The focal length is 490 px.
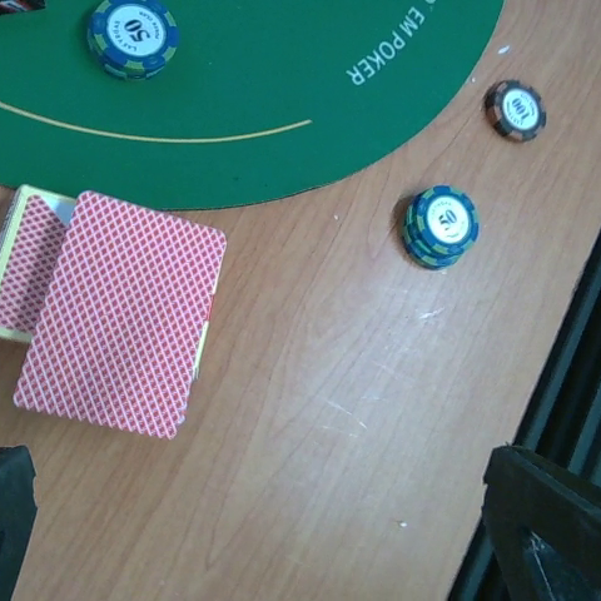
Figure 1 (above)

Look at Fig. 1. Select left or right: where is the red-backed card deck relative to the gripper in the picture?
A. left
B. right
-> A.
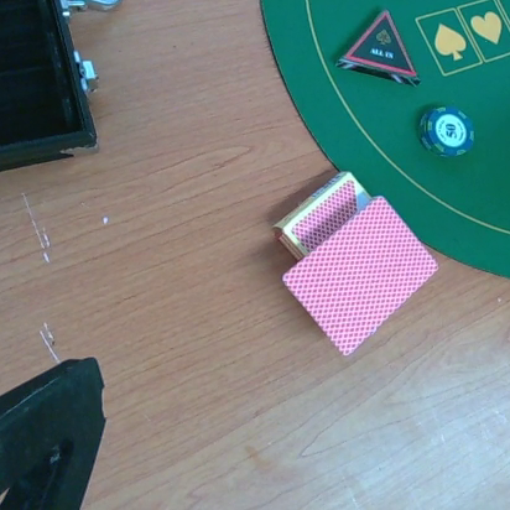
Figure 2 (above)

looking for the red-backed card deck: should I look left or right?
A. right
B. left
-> A.
